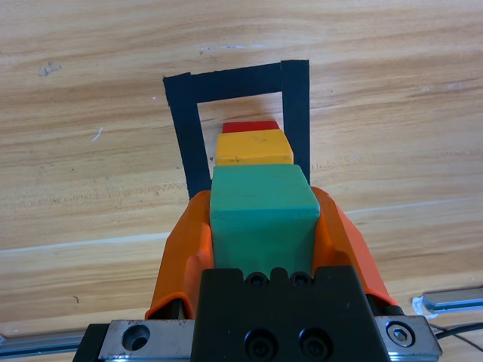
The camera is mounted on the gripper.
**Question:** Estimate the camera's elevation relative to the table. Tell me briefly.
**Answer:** The camera is at 8.7 inches.

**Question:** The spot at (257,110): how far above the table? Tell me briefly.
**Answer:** Its height is 0.0 inches.

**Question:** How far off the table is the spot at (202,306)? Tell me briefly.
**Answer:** Its height is 6.7 inches.

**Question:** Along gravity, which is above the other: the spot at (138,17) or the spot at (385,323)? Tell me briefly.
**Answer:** It's the spot at (385,323).

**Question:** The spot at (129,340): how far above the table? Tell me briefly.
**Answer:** It's 6.7 inches up.

